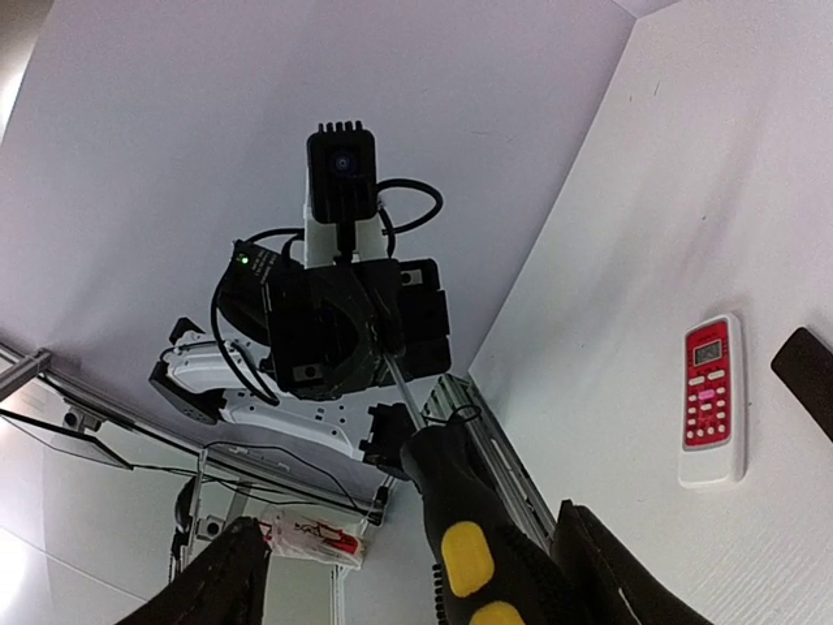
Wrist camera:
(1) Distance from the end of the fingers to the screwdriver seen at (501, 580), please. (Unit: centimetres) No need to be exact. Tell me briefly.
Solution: 3 cm, roughly.
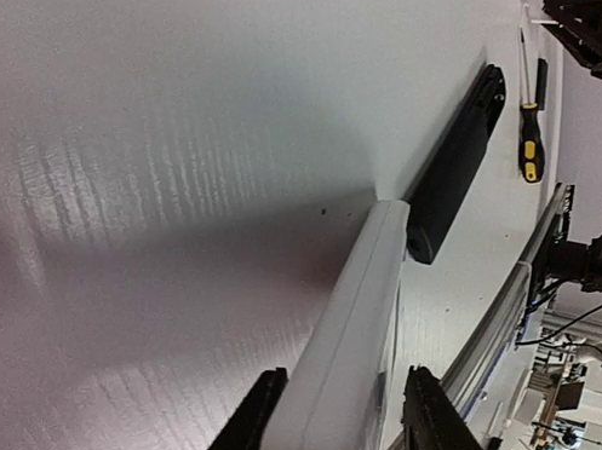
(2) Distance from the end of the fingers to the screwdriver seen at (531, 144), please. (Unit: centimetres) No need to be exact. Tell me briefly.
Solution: 35 cm, roughly.
